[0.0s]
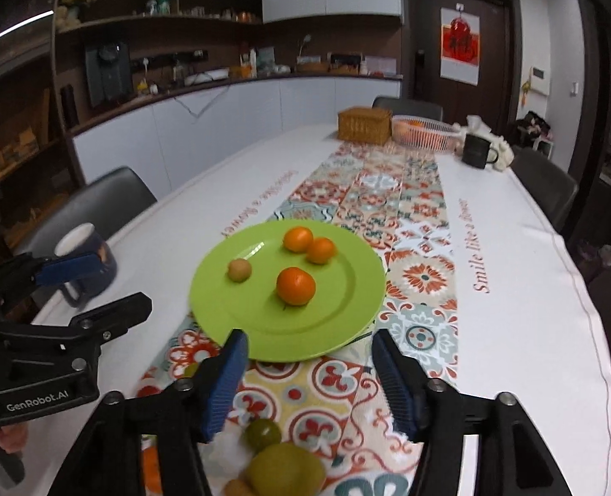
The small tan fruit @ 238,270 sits 0.287 m from the camera.
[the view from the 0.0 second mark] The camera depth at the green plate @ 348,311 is 0.246 m.
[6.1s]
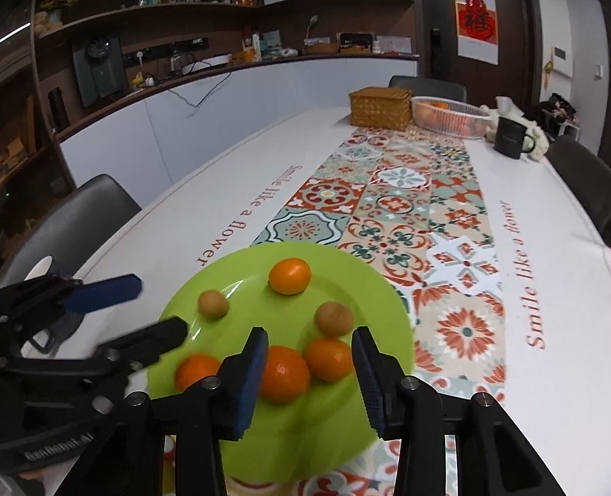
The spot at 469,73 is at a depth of 1.359 m.
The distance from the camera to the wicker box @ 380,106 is 0.595 m.
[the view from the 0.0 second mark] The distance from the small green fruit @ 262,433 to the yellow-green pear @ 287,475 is 0.043 m.
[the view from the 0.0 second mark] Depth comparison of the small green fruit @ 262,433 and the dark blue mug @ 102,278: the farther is the dark blue mug.
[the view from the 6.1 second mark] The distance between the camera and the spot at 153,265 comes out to 0.303 m.
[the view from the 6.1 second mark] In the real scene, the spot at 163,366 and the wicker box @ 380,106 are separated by 0.704 m, point to point.
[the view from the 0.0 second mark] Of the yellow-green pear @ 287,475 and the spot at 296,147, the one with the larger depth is the spot at 296,147.
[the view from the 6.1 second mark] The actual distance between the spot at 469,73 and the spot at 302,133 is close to 1.782 m.
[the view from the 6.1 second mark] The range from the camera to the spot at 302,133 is 0.648 m.
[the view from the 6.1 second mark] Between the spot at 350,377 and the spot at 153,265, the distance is 0.279 m.
